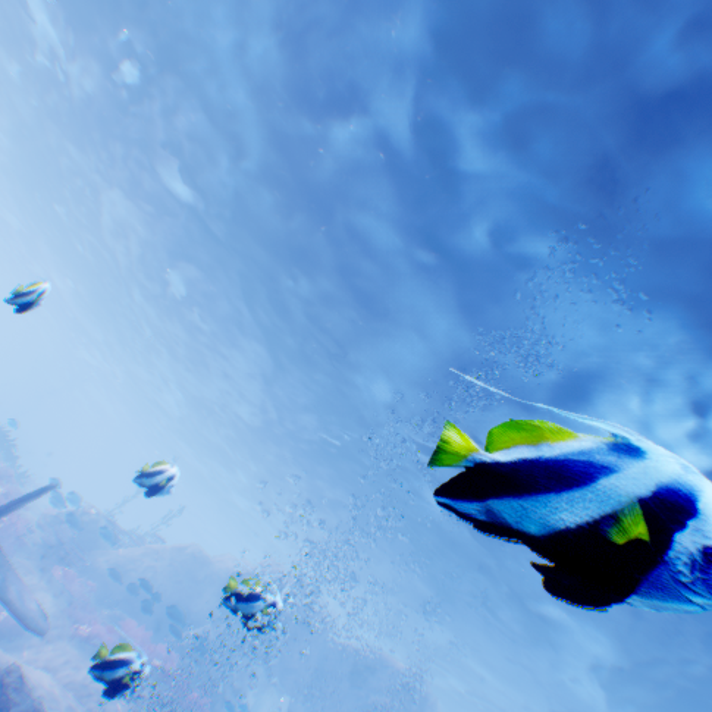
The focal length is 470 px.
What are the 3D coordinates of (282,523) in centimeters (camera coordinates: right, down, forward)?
(-570, 1320, 3621)

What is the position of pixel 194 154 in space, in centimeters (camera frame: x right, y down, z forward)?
(-546, -678, 1682)

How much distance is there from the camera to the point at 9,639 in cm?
1387

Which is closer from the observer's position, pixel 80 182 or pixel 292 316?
pixel 292 316

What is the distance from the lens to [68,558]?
59.7 ft

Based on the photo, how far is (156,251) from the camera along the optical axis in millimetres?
23836

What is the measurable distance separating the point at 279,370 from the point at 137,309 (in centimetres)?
1495

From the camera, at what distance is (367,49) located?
10.2m

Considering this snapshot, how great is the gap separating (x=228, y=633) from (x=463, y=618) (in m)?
11.5

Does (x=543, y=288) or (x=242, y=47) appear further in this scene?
(x=242, y=47)

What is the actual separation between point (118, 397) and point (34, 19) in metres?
43.2

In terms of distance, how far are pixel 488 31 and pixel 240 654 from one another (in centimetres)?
2518

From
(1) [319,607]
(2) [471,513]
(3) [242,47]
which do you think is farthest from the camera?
(1) [319,607]

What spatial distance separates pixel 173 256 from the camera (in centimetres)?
2265

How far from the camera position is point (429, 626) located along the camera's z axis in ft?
85.9

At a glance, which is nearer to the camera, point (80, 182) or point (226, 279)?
point (226, 279)

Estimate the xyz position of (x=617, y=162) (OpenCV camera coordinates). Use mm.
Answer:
(4379, -3209, 7934)

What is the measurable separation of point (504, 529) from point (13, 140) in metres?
37.4

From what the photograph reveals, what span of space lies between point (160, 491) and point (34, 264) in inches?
1919

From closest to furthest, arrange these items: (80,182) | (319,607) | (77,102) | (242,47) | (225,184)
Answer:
1. (242,47)
2. (225,184)
3. (77,102)
4. (319,607)
5. (80,182)

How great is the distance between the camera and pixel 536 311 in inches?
412

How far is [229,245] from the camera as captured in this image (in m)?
18.5

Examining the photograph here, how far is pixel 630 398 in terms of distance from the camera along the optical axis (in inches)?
390
